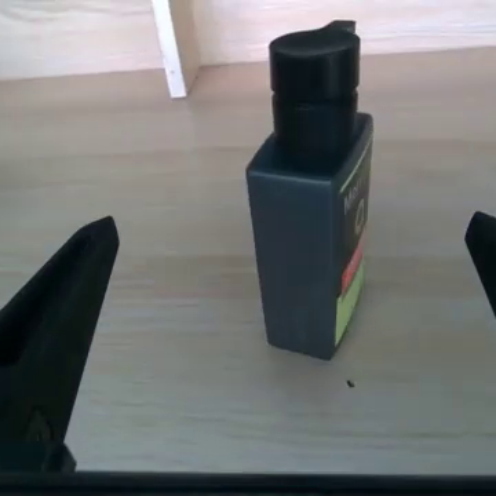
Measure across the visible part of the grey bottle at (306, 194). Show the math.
Real span ≈ 14.0 cm
Edges: (297, 351), (317, 30)
Apparent span = √((317 − 297)² + (351 − 30)²) = 322 px
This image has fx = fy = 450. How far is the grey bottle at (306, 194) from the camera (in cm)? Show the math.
Distance from the camera = focal length × real span / apparent span = 450 × 14.0 / 322 = 19.6 cm
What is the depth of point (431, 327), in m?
0.224
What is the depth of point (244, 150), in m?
0.366
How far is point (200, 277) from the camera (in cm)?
26.4
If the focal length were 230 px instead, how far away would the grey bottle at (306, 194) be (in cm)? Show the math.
Distance from the camera = focal length × real span / apparent span = 230 × 14.0 / 322 = 10.0 cm
